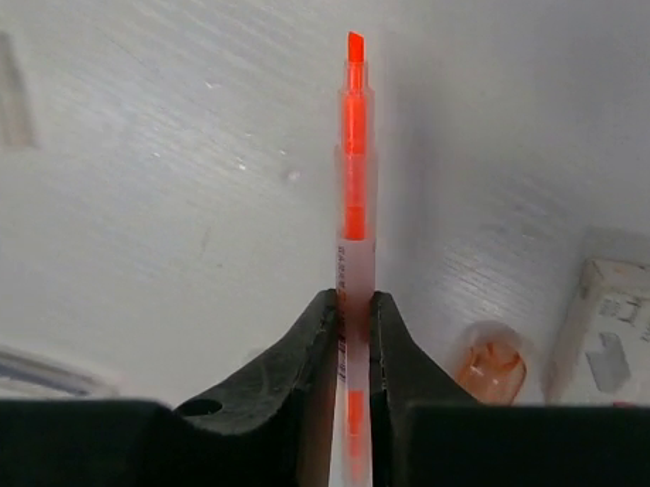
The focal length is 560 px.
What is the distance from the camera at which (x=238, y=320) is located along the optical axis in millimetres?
193

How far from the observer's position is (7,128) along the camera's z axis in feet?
0.56

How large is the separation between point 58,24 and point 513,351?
16.5cm

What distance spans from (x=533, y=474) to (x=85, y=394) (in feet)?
0.72

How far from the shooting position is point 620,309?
15.4 centimetres

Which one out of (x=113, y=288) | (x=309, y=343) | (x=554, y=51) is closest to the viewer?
(x=309, y=343)

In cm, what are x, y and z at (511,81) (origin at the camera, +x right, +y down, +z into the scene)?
(5.0, -4.3, 14.3)

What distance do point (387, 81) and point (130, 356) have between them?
0.13 meters

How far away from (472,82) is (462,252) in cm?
5.2

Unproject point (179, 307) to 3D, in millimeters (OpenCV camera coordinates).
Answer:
(-49, 22, 194)

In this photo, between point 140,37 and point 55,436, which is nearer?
point 55,436

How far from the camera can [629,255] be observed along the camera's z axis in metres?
0.16

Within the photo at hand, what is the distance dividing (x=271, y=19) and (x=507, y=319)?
11.6cm

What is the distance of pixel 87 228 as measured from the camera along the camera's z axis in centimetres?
18.3

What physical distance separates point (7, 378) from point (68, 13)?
140 millimetres

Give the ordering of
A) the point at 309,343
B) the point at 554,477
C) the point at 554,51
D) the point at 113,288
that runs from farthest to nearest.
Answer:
1. the point at 113,288
2. the point at 554,51
3. the point at 309,343
4. the point at 554,477

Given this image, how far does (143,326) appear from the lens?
0.20 metres

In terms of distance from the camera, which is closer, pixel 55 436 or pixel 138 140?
pixel 55 436

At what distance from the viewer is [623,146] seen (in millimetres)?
147

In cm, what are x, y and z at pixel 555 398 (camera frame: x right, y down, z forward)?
(7.5, 5.1, 17.6)

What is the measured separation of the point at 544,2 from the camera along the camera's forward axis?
0.13 m

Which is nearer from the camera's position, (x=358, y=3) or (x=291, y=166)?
(x=358, y=3)

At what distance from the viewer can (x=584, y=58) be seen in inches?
5.42
